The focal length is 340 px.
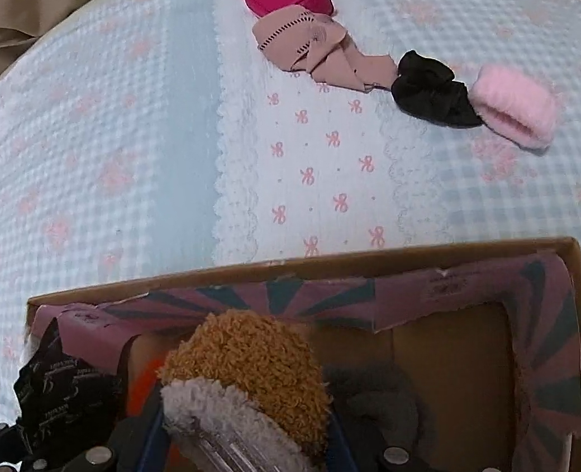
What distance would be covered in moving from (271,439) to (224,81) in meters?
0.331

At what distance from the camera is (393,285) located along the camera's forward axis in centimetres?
14.4

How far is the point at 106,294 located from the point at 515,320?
0.241 metres

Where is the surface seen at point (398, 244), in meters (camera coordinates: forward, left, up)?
(0.231, -0.075, -0.004)

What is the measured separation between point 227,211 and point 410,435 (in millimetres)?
208

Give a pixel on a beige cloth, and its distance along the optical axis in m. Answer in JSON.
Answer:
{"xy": [309, 47], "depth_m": 0.285}

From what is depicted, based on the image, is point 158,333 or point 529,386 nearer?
point 529,386

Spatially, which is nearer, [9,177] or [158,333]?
[158,333]

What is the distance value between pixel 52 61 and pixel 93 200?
424 millimetres

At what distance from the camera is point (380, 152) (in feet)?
0.849

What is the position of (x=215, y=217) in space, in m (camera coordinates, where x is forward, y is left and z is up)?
(0.274, 0.060, 0.016)

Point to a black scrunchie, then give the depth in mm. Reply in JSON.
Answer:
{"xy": [432, 89], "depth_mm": 243}

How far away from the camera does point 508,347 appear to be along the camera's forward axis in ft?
0.598

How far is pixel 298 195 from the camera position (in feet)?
0.864

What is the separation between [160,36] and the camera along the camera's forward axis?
391mm

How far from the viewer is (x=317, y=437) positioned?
8.8cm

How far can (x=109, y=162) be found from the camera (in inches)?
12.96

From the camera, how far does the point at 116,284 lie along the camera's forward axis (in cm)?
16.1

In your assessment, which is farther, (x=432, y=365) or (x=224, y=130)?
(x=224, y=130)
